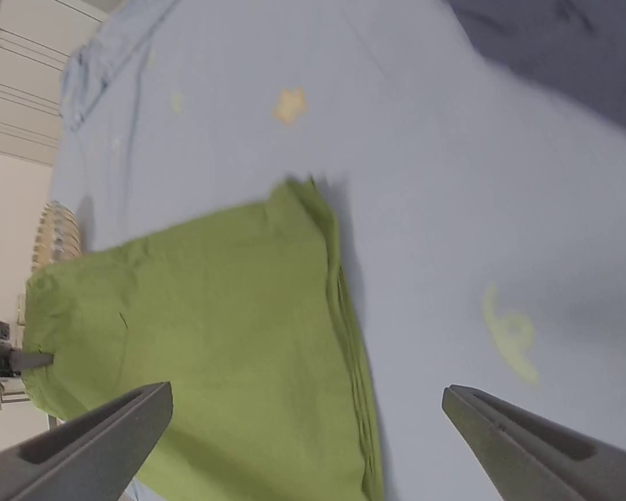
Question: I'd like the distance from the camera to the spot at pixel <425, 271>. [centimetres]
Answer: 16.6 centimetres

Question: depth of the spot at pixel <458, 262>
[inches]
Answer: 6.1 inches

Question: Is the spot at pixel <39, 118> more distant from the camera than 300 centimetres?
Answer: no

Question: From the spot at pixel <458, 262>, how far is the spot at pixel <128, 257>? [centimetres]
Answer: 36.4 centimetres

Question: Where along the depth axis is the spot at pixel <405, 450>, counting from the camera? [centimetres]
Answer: 15.5 centimetres

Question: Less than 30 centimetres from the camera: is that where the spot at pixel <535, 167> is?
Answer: yes

